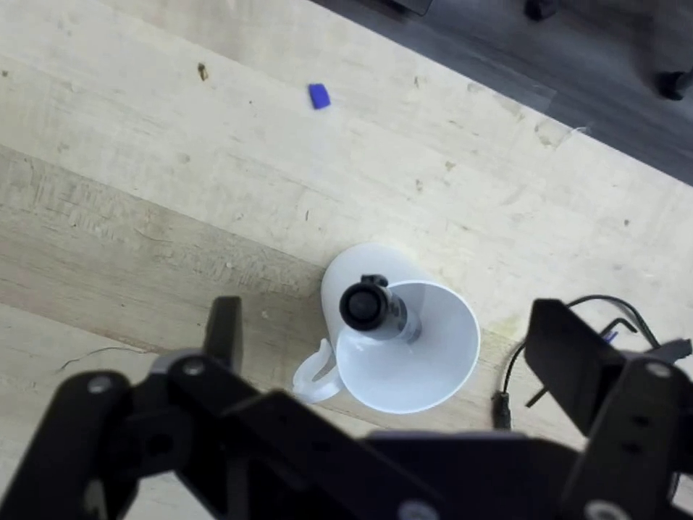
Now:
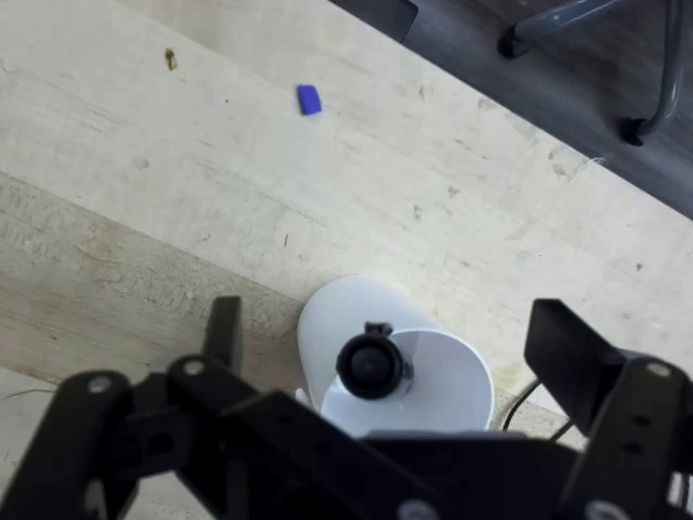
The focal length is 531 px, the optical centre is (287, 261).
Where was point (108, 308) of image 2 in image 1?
[164, 279]
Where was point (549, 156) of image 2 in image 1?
[535, 128]
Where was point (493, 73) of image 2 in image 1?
[521, 37]
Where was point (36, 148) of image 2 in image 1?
[100, 151]
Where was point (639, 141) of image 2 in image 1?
[677, 95]
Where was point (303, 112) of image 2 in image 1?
[314, 107]
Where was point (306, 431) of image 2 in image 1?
on the gripper
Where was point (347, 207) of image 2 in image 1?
[358, 184]
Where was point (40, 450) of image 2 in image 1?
on the gripper
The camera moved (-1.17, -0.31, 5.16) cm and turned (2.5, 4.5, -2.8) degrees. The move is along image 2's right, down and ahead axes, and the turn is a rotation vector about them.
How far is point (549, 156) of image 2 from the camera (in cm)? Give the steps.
In image 1: (535, 128)
Lens distortion: small
Corrected for the turn = (535, 128) rotated by (-2.5, -4.5, 2.8) degrees = (489, 167)
Disparity in x = 489 - 549 = -60 px
Pixels from centre = 489 - 287 = 202 px
Depth = (focal length * move right - pixels from centre * move ahead) / disparity = (531 * (-1.17) - 202 * 5.16) / (-60) = (-621.27 - 1042.32) / (-60) = -1663.59 / (-60) = 27.7 cm
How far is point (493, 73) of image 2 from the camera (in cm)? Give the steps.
In image 1: (521, 37)
Lens distortion: small
Corrected for the turn = (521, 37) rotated by (-2.5, -4.5, 2.8) degrees = (479, 80)
Disparity in x = 479 - 493 = -14 px
Pixels from centre = 479 - 287 = 192 px
Depth = (focal length * move right - pixels from centre * move ahead) / disparity = (531 * (-1.17) - 192 * 5.16) / (-14) = (-621.27 - 990.72) / (-14) = -1611.99 / (-14) = 115.1 cm
